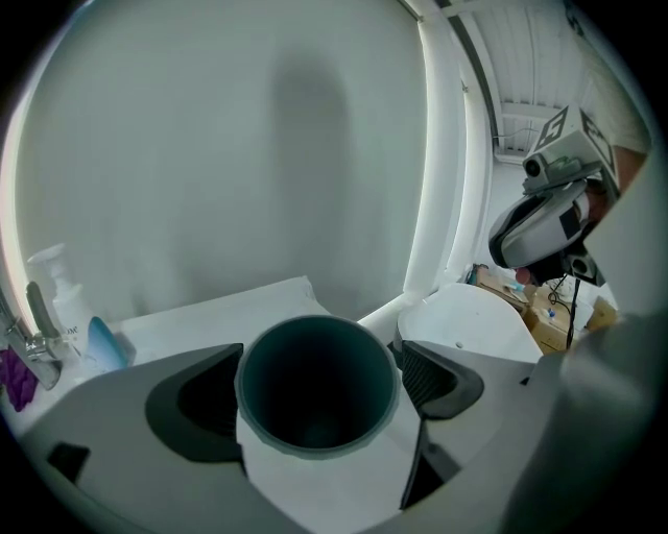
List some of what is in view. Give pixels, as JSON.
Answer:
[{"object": "pump bottle", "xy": [66, 304]}]

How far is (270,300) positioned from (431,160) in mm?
955

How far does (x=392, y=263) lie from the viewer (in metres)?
0.755

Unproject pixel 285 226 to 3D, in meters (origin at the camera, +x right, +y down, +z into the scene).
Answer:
(-0.119, -0.103, 0.385)

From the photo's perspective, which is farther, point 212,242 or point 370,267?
point 370,267

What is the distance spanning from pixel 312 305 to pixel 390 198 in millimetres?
535

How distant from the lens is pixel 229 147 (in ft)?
0.804

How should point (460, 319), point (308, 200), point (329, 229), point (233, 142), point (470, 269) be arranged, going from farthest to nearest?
point (470, 269) → point (460, 319) → point (329, 229) → point (308, 200) → point (233, 142)

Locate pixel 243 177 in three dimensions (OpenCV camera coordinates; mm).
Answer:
(-191, -193, 287)

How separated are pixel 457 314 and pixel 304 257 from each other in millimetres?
936

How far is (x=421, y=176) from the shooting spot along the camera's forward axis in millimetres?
675

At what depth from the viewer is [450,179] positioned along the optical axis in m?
0.612

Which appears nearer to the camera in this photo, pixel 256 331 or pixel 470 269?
pixel 256 331

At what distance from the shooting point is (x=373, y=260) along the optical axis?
650 millimetres

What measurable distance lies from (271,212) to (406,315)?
0.645 metres

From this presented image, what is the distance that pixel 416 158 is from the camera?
0.610m

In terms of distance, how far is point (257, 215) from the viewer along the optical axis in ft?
1.097

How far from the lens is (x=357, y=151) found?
1.392ft
